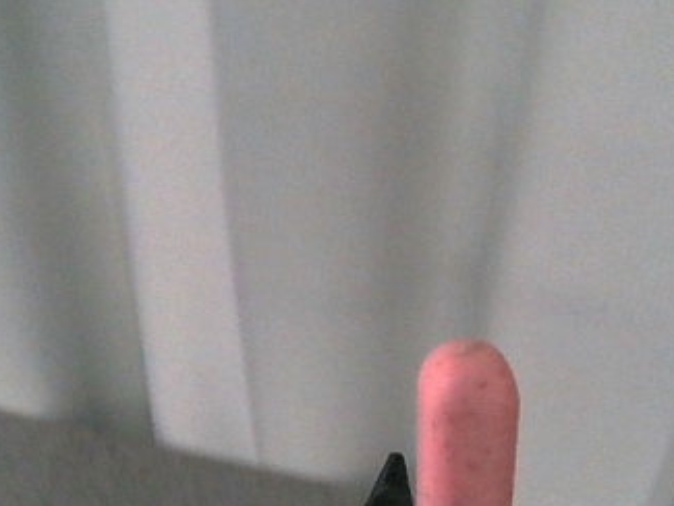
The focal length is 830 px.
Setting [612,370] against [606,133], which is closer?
[606,133]

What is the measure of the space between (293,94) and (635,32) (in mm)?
139

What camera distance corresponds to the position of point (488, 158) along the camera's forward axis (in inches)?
15.15

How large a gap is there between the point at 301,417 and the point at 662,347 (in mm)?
199

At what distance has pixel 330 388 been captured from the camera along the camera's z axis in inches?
17.88

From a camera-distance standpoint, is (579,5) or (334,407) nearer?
(579,5)

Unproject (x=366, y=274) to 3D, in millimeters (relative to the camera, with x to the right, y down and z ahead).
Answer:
(15, 11, 413)

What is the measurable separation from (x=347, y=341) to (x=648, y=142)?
0.607 ft

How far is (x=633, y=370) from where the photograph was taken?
38.4 cm

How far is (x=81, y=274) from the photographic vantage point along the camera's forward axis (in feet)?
1.609

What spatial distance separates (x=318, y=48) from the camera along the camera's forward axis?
1.134 feet

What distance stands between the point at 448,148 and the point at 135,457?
0.870 feet

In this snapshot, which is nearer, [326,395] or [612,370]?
[612,370]

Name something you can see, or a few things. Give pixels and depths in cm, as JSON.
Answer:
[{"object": "chopstick", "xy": [467, 492], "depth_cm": 6.7}]

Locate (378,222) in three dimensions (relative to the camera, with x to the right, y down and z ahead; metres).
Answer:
(0.020, -0.014, 0.397)

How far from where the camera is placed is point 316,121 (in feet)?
1.196

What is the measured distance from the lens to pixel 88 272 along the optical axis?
491 millimetres

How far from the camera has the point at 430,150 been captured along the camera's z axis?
0.381m
